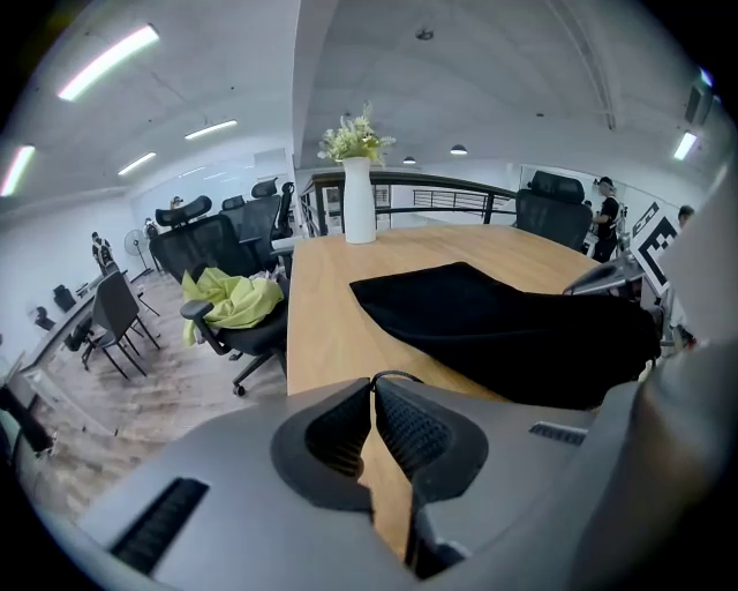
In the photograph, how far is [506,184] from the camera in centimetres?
413.0

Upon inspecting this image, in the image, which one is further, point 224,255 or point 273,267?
point 273,267

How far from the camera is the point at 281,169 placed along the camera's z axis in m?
3.802

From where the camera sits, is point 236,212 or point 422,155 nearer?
point 236,212

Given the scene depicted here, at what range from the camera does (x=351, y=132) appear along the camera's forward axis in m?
0.338

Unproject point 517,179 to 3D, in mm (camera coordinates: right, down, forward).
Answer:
(4607, -3617, 3916)

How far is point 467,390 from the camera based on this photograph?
128mm

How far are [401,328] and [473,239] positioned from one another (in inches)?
20.65

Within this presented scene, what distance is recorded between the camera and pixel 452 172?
5310mm

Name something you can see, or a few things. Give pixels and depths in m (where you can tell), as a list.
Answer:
- cord (397, 375)
- bag (507, 328): 0.179 m

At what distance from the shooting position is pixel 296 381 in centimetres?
14.2

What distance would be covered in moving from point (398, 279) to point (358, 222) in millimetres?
270

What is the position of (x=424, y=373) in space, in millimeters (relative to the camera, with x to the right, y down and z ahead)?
(49, 72, 147)

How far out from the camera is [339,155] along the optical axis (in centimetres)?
36.7

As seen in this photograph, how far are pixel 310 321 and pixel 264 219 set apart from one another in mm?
1572

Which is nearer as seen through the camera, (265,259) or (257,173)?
(265,259)

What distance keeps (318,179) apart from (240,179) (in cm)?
461.4

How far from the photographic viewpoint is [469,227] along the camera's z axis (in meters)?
0.713
